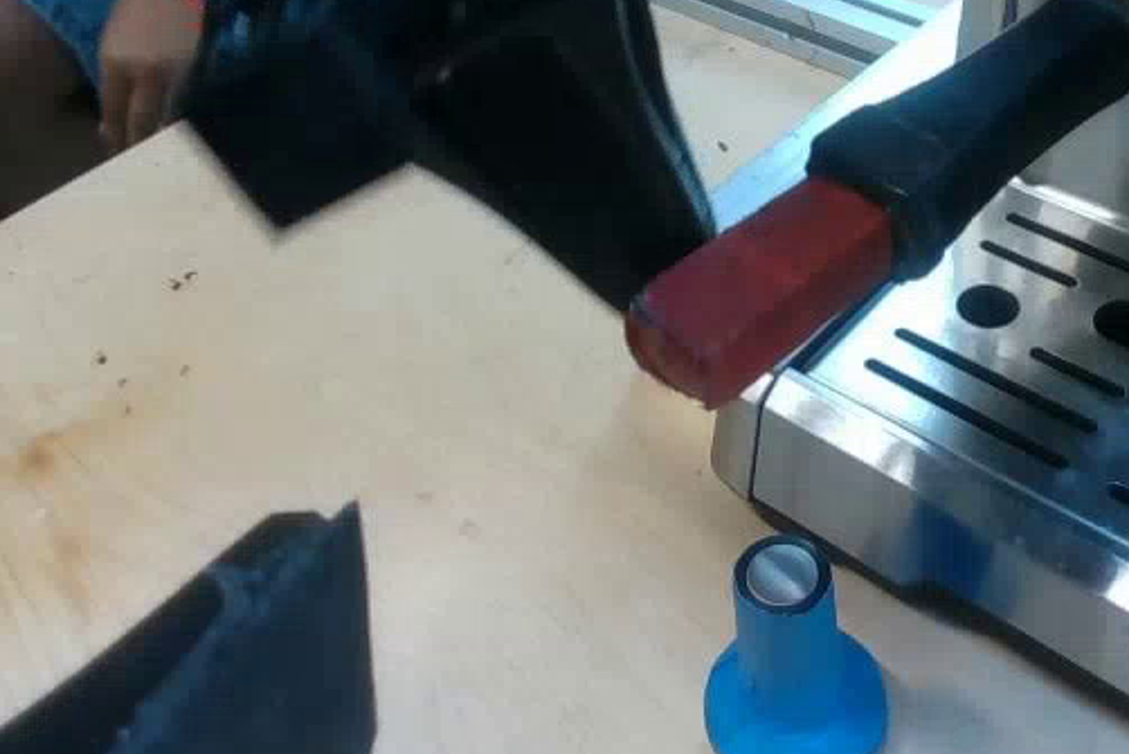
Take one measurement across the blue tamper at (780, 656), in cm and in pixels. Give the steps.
True size ≈ 4.3 cm
Edges: (718, 656), (873, 656)
Size in pixels = 873 − 718 = 155 px
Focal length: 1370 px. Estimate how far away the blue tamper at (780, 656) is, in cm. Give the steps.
Depth = focal length × true size ÷ size in pixels = 1370 × 4.3 ÷ 155 = 38.0 cm
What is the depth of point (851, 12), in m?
0.607
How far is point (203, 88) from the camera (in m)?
0.162
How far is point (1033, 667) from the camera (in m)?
0.391
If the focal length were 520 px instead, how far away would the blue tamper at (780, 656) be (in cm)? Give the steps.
Depth = focal length × true size ÷ size in pixels = 520 × 4.3 ÷ 155 = 14.4 cm
